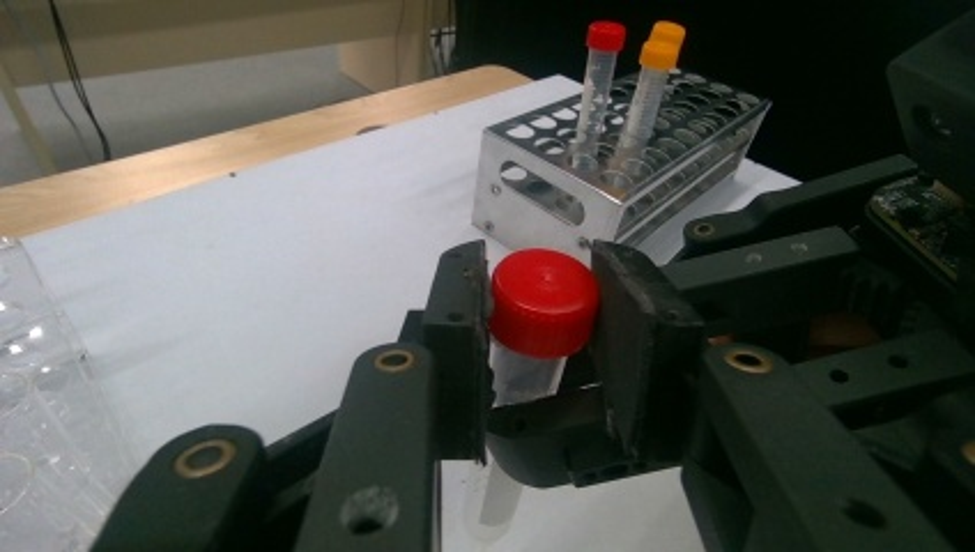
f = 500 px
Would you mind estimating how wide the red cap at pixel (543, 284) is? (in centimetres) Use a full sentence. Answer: The red cap at pixel (543, 284) has a width of 2.0 cm.
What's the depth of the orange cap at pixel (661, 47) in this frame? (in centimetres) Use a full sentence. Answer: The orange cap at pixel (661, 47) sits 29.2 cm from the camera.
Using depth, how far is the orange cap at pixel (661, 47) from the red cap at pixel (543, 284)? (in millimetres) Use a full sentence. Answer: A string stretched from the orange cap at pixel (661, 47) to the red cap at pixel (543, 284) would measure 253 mm.
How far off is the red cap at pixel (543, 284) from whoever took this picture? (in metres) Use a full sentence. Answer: Looking through the camera, the red cap at pixel (543, 284) is about 0.099 m away.
